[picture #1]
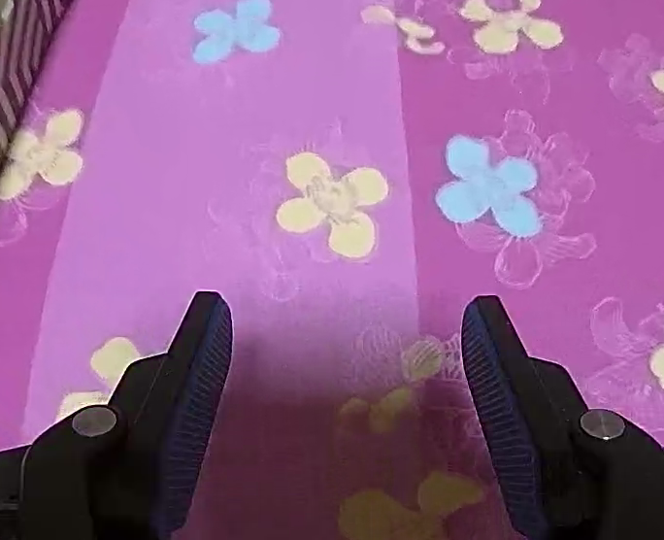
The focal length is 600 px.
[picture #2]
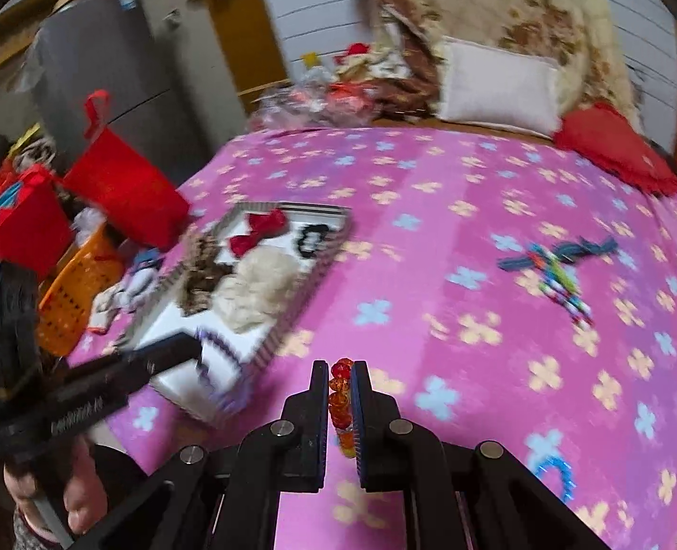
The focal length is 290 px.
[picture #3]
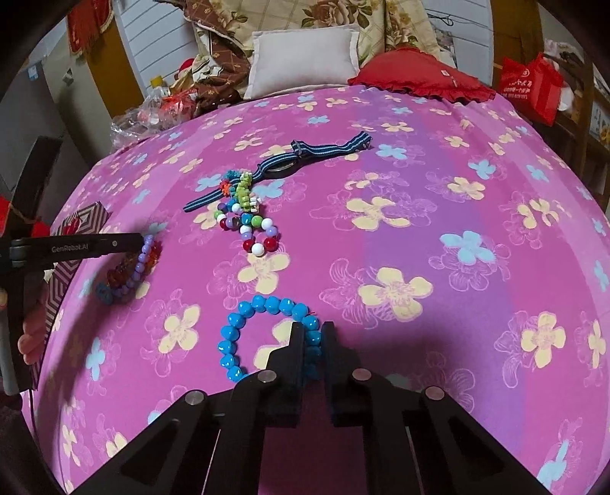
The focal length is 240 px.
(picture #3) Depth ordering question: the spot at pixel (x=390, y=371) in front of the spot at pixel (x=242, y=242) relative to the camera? yes
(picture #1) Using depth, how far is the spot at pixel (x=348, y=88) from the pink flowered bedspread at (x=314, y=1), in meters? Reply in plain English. Straight-line distance, the spot at pixel (x=348, y=88) to the pink flowered bedspread at (x=314, y=1): 0.051 m.
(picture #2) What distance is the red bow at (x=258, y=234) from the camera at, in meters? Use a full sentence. By my estimate, the red bow at (x=258, y=234) is 0.446 m from the camera.
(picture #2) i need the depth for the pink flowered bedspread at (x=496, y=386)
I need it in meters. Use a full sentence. Looking through the camera, the pink flowered bedspread at (x=496, y=386) is about 0.230 m away.
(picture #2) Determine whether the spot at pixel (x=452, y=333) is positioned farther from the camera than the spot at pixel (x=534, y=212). no
